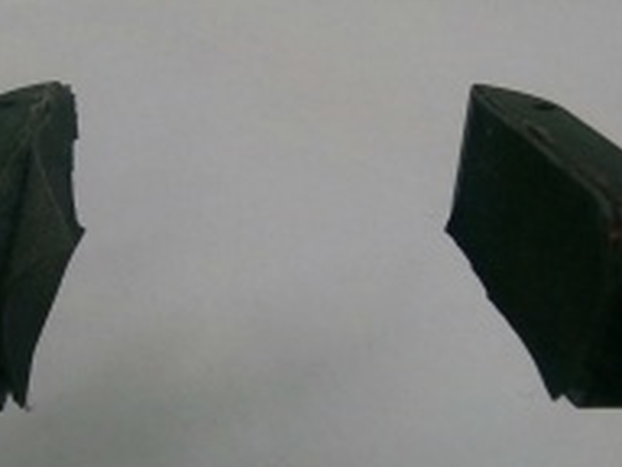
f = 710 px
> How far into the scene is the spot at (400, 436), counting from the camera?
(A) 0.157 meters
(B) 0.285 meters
(A)
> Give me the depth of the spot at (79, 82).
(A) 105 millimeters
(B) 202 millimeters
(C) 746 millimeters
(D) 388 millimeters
(B)
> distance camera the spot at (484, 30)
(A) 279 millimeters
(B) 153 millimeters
(A)
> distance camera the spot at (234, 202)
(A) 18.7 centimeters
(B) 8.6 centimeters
(A)
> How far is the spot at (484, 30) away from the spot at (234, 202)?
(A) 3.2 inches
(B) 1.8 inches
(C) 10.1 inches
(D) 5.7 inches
(D)
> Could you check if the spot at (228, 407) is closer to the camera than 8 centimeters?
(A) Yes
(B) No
(B)
